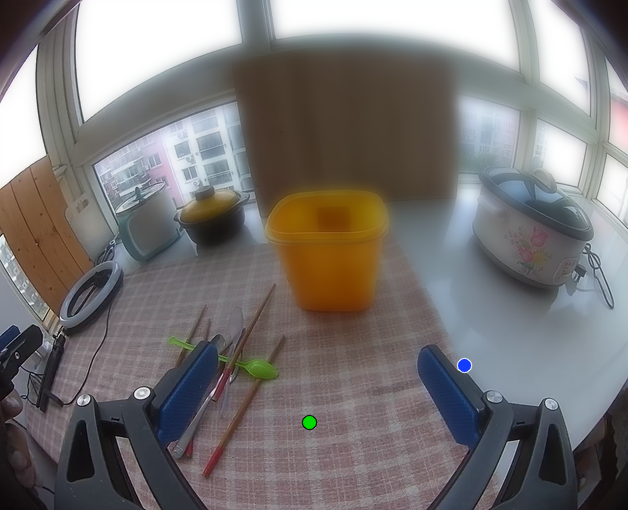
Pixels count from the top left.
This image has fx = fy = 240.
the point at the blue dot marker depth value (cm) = 25.4
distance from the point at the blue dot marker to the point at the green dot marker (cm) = 20.7
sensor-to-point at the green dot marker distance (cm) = 23.1
